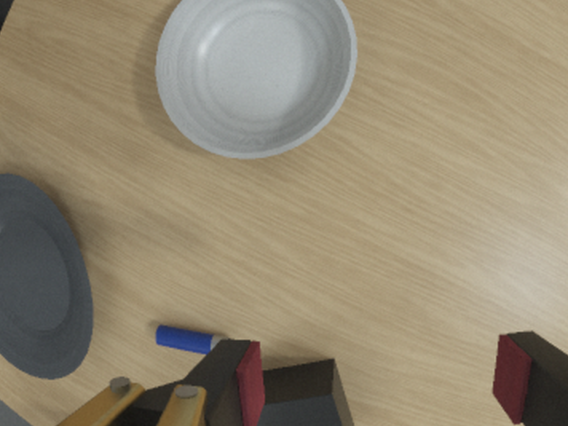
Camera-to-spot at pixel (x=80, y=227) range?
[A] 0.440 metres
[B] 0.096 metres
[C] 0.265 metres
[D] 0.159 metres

[C]

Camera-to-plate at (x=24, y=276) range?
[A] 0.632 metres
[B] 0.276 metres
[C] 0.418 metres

[B]

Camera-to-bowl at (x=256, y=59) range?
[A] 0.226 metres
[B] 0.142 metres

[A]

